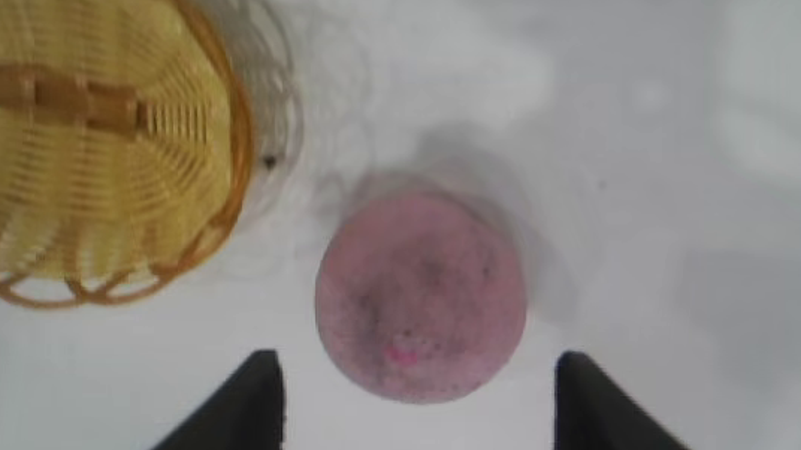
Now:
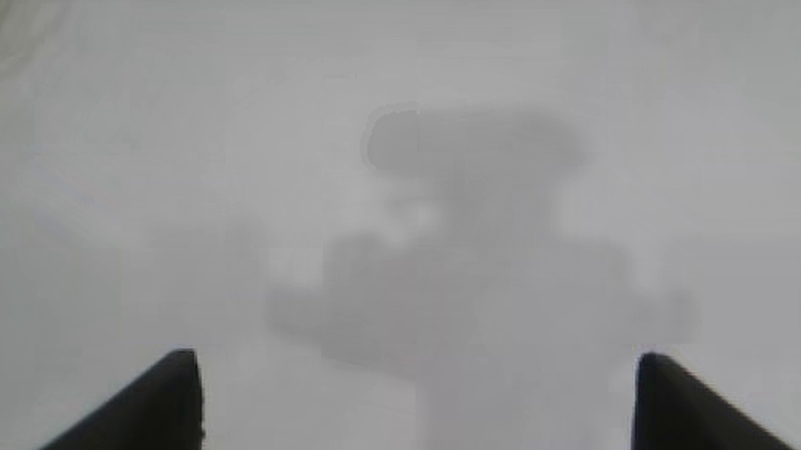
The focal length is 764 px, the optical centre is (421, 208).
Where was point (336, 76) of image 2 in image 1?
hidden
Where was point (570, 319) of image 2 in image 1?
out of view
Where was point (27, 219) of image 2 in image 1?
hidden
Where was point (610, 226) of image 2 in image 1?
out of view
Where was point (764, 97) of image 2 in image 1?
out of view
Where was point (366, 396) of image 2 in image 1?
out of view
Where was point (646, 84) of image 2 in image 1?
out of view
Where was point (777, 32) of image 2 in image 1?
out of view
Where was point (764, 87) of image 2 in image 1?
out of view
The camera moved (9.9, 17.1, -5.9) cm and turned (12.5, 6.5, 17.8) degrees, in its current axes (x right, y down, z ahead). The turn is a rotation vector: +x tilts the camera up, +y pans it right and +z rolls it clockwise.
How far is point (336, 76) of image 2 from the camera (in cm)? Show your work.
In image 1: hidden, so can't triangulate
Depth ≈ 32.4 cm
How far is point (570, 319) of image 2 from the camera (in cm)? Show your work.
In image 1: out of view, so can't triangulate
Depth ≈ 32.3 cm
